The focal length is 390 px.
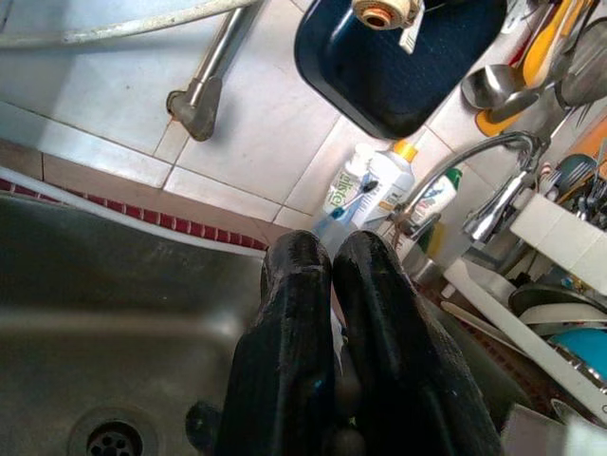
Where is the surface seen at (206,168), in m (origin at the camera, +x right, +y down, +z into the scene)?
(-0.131, -0.077, 0.503)

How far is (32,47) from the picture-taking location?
0.336m

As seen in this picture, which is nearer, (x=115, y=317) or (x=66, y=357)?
(x=66, y=357)

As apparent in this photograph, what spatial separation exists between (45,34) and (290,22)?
0.250 meters

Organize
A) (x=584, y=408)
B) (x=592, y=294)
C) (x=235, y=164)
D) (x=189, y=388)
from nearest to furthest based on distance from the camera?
(x=189, y=388)
(x=235, y=164)
(x=584, y=408)
(x=592, y=294)

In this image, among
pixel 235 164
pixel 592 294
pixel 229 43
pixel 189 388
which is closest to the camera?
pixel 229 43

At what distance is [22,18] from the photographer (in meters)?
0.324

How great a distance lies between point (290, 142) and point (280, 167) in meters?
0.040

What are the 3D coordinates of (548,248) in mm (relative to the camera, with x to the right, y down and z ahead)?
(475, 42, 742)

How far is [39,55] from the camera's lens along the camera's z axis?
343 mm

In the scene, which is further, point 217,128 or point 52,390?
point 217,128

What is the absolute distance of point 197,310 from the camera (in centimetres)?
51.0

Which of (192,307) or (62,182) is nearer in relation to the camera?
(62,182)

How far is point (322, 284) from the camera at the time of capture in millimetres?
79

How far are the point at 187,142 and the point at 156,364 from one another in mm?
269

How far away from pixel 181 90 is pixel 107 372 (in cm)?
31.7

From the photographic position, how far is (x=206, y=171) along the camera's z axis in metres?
0.505

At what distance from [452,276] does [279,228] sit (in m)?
0.464

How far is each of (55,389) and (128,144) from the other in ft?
0.853

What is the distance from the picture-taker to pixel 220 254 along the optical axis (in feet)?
1.550

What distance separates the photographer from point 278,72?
0.478m

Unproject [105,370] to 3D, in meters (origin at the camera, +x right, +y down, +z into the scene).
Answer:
(-0.214, 0.152, 0.405)

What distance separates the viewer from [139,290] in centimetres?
44.5
